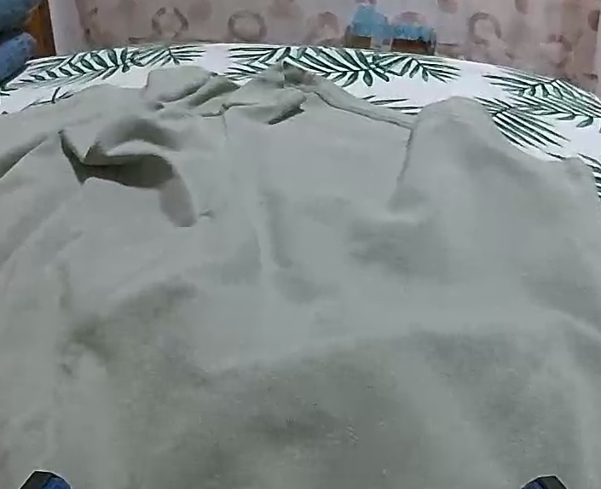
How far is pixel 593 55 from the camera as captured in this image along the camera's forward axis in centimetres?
181.1

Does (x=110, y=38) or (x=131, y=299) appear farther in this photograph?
(x=110, y=38)

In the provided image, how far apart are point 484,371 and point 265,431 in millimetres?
62

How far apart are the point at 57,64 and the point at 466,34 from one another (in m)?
1.830

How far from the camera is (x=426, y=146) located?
0.250m

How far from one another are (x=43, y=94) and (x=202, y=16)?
1.886 m

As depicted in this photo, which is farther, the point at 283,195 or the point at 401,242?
the point at 283,195

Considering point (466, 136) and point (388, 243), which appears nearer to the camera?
point (388, 243)

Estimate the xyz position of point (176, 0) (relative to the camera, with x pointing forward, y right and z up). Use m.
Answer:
(2.020, -0.504, 1.043)

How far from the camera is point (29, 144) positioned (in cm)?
25.9

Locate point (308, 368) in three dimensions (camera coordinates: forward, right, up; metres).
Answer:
(0.135, 0.002, -0.032)

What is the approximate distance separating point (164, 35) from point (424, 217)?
7.259 feet

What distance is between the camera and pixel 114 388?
13.6cm

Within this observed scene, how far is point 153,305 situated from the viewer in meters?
0.159

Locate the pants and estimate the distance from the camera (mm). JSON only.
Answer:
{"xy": [257, 347], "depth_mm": 144}

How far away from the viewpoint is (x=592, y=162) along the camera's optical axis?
0.283 m

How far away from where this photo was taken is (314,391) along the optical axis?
0.423 ft

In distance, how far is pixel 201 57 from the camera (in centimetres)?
42.2
